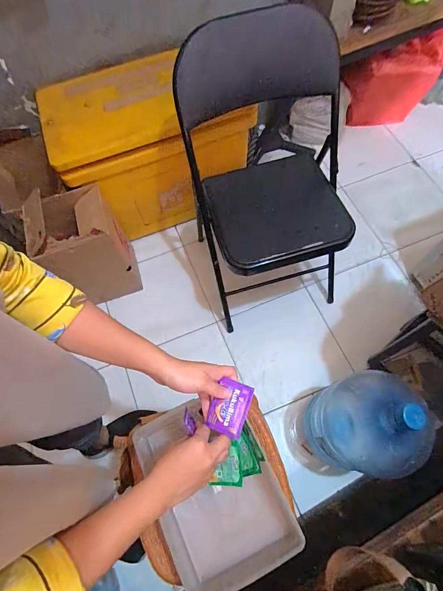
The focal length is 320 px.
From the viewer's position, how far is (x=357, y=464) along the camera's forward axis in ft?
2.947

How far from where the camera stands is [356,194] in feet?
4.913

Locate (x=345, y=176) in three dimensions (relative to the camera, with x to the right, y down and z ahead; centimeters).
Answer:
(57.1, -53.8, 150.8)

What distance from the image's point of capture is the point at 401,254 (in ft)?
4.435

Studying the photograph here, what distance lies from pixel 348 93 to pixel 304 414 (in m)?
1.337

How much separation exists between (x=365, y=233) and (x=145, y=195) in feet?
3.112

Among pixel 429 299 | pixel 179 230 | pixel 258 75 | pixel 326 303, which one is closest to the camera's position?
pixel 429 299

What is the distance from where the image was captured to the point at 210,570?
1.603 feet

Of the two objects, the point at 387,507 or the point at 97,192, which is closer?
the point at 387,507

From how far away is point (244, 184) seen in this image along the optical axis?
1.075m

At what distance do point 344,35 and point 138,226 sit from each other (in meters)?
1.018

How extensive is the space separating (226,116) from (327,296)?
0.759 meters

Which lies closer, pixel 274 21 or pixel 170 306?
pixel 274 21

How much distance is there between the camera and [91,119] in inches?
46.96

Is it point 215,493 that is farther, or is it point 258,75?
point 258,75

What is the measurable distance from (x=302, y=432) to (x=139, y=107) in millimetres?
1230

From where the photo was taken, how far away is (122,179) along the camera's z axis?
115.0cm

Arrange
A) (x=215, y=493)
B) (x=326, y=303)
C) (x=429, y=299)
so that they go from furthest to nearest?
(x=326, y=303) → (x=429, y=299) → (x=215, y=493)

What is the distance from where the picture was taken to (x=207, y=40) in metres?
0.820

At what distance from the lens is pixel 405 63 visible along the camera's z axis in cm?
130.8

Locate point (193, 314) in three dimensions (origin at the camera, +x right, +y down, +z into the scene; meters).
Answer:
(-0.120, 0.087, 1.309)

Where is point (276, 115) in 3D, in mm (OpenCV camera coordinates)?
(258, -834, 1555)

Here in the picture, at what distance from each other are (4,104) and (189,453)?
1.408 metres
